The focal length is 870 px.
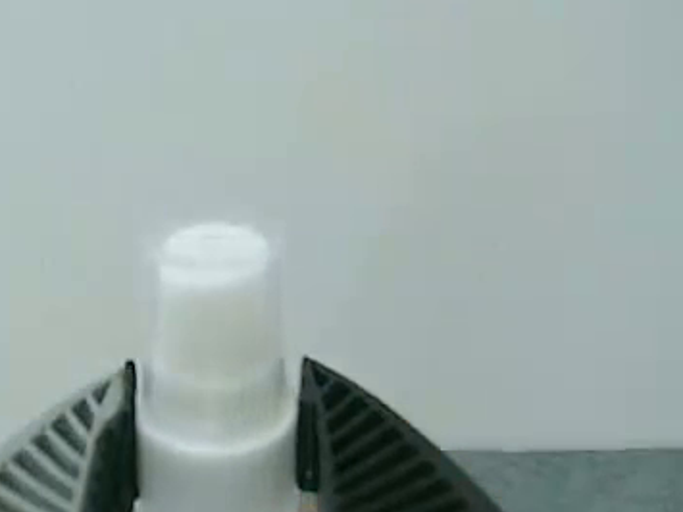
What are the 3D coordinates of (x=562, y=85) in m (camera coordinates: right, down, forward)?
(0.142, -0.110, 0.576)

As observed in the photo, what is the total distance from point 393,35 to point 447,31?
34mm

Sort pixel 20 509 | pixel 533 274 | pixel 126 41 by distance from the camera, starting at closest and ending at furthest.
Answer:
1. pixel 20 509
2. pixel 126 41
3. pixel 533 274

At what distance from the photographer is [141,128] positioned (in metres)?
0.52

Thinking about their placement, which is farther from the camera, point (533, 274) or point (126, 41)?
point (533, 274)

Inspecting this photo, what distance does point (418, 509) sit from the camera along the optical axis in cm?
9.9

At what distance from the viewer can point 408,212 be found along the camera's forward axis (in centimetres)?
58.3

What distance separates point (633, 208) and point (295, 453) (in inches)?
21.48

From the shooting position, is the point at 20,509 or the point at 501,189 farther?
the point at 501,189

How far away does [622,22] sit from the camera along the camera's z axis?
569mm

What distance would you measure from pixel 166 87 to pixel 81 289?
141 mm

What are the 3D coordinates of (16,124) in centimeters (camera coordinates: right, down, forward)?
(-19.2, -7.8, 49.6)

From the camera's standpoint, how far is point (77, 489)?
0.10 metres

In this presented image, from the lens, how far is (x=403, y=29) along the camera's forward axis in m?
0.53

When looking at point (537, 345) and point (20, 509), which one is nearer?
point (20, 509)

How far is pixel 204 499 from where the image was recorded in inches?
4.81

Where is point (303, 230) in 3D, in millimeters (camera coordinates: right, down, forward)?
(-25, -17, 568)

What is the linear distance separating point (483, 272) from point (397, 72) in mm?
158

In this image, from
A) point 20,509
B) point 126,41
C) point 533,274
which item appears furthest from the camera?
point 533,274

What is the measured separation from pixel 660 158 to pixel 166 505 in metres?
0.56

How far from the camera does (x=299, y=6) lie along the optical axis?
0.51m

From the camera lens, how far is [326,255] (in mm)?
579

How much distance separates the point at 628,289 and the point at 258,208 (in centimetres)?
28.2
